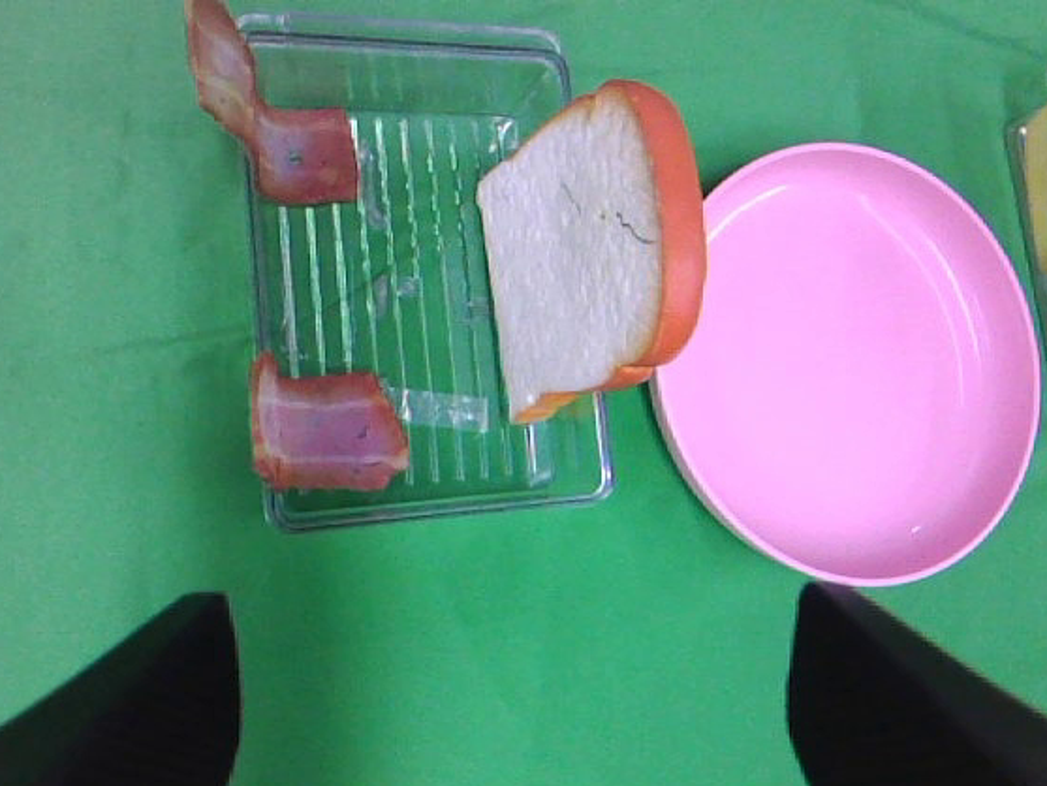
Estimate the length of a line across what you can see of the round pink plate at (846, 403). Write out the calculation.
Physical size ≈ 20.4 cm
Edge pixels: (798, 569), (915, 166)
Size in pixels = √((915 − 798)² + (569 − 166)²) = 420 px
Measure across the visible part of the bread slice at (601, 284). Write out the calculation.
Physical size ≈ 10.2 cm
Edge pixels: (575, 99), (616, 386)
Size in pixels = √((616 − 575)² + (386 − 99)²) = 290 px
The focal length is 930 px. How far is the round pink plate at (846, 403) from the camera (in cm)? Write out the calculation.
Depth = focal length × physical size / size in pixels = 930 × 20.4 / 420 = 45.2 cm
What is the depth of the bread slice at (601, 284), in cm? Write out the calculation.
Depth = focal length × physical size / size in pixels = 930 × 10.2 / 290 = 32.7 cm
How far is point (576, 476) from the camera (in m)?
0.413
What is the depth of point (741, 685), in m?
0.428
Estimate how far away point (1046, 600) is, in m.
0.489
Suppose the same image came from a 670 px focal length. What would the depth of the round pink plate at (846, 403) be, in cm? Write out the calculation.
Depth = focal length × physical size / size in pixels = 670 × 20.4 / 420 = 32.5 cm
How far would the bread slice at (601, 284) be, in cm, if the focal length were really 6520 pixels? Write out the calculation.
Depth = focal length × physical size / size in pixels = 6520 × 10.2 / 290 = 229.3 cm
